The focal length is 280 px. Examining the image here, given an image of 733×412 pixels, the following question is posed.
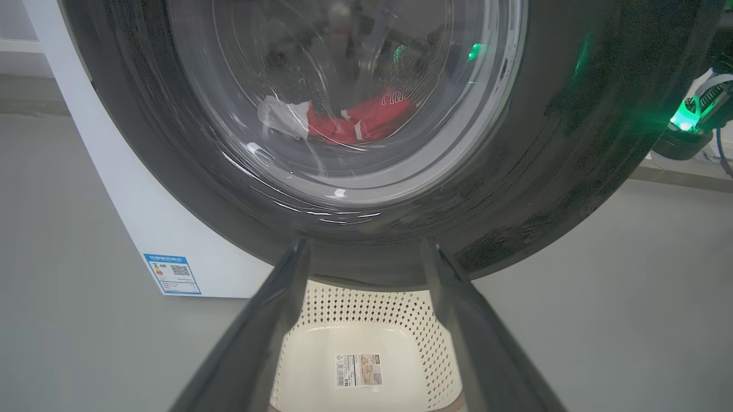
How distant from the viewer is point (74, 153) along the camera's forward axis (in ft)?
2.59

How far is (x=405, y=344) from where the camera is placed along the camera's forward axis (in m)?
0.49

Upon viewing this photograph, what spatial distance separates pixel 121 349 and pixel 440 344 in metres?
0.50

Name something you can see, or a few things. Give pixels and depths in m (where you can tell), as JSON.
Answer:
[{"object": "washing machine", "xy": [132, 217], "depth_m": 0.379}, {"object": "clothes", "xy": [360, 120]}]

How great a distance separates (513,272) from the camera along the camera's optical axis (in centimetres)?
66.5

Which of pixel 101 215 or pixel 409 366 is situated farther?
pixel 101 215

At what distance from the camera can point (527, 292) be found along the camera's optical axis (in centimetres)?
62.7

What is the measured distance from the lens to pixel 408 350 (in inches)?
18.96

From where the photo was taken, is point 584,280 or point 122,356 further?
point 584,280

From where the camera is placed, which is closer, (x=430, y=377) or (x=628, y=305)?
(x=430, y=377)

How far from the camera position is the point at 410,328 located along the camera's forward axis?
1.649 ft

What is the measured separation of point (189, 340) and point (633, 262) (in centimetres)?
107.9

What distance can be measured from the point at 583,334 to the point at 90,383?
2.835 feet

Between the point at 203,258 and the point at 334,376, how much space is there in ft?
0.91

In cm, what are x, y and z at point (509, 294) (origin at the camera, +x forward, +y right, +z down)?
(61.5, 31.5, 20.9)

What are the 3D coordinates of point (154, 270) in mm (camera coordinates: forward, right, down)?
(449, -350, 115)

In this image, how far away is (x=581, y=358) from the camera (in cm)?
51.4

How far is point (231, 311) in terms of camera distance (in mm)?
499
